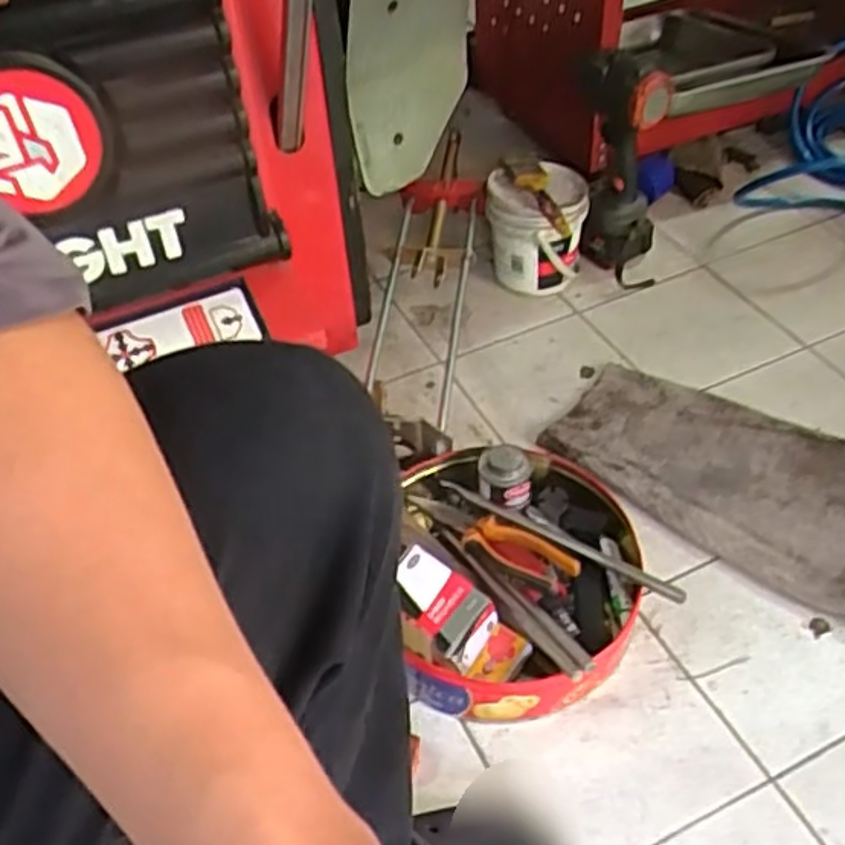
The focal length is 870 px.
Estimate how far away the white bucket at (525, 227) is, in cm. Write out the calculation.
Endpoints: (537, 162), (536, 296)
Actual size ≈ 17.3 cm
Apparent size = √((537 - 536)² + (296 - 162)²) = 134 px
Distance from the camera = focal length × actual size / apparent size = 870 × 17.3 / 134 = 112.3 cm
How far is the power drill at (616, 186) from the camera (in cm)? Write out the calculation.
Endpoints: (617, 48), (617, 282)
Actual size ≈ 29.6 cm
Apparent size = 282 - 48 = 234 px
Distance from the camera = focal length × actual size / apparent size = 870 × 29.6 / 234 = 110.1 cm
